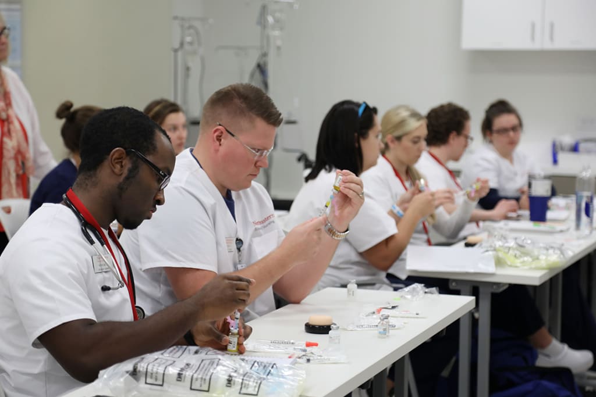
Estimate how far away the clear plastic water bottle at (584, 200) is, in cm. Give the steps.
Edges: (586, 167), (584, 234)
Real size ~ 35.7 cm
Apparent size = sqrt((586 - 584)**2 + (234 - 167)**2) = 67 px
Focal length ~ 750 px
Distance from the camera = focal length * real size / apparent size = 750 * 35.7 / 67 = 399.6 cm
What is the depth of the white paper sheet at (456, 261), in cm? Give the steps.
Edges: (406, 258), (495, 259)
Real size ~ 34.6 cm
Apparent size = sqrt((495 - 406)**2 + (259 - 258)**2) = 89 px
Distance from the camera = focal length * real size / apparent size = 750 * 34.6 / 89 = 291.6 cm
